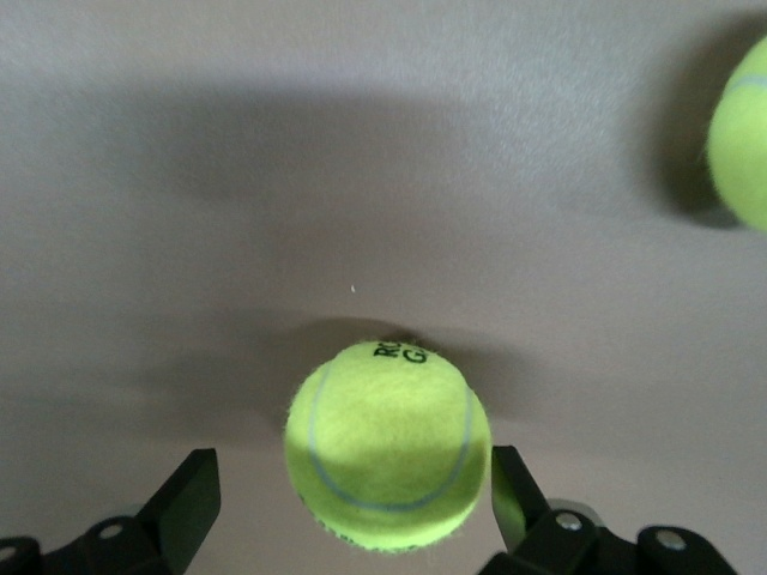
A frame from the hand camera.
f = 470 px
Aiming the tool tip at the ball at pixel 386,445 without moving forward requires 10 millimetres to the right and 22 millimetres up.
The camera depth at the ball at pixel 386,445 is 124 millimetres.
